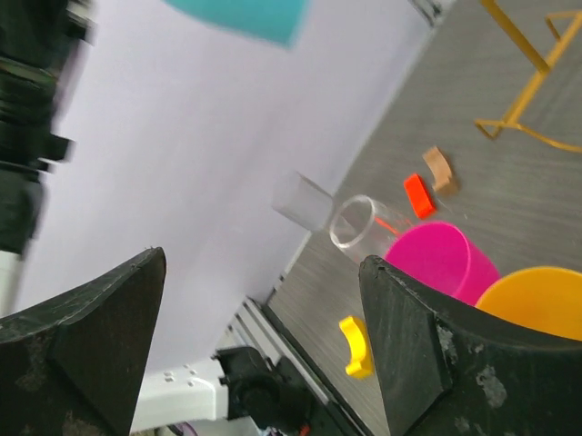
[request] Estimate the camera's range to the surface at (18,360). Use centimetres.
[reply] 6.1
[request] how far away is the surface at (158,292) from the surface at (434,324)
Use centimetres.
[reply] 9.7
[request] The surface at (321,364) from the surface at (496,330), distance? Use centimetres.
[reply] 54.4
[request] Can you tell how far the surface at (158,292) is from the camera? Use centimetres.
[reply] 14.1
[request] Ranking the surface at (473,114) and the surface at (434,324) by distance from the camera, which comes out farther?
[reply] surface at (473,114)
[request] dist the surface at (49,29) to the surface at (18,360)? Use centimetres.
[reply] 28.3
